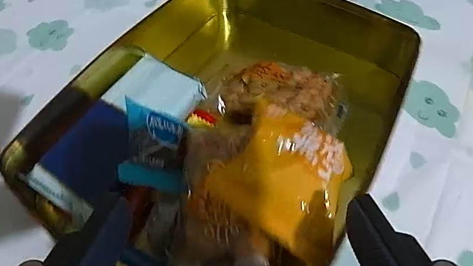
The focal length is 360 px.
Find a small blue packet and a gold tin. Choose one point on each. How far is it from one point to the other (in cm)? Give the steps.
Small blue packet: at (155, 135), depth ≈ 17.6 cm
Gold tin: at (235, 18), depth ≈ 31.0 cm
Gap in the image plane ≈ 9.9 cm
Depth gap = 31.0 - 17.6 = 13.4 cm
Total distance = √(gap in the image plane² + depth gap²) = √(9.9² + 13.4²) = 16.7 cm
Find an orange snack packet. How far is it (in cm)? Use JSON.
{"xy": [283, 184], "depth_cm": 14.3}
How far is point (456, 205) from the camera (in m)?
0.191
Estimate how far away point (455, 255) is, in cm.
17.0
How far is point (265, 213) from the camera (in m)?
0.138
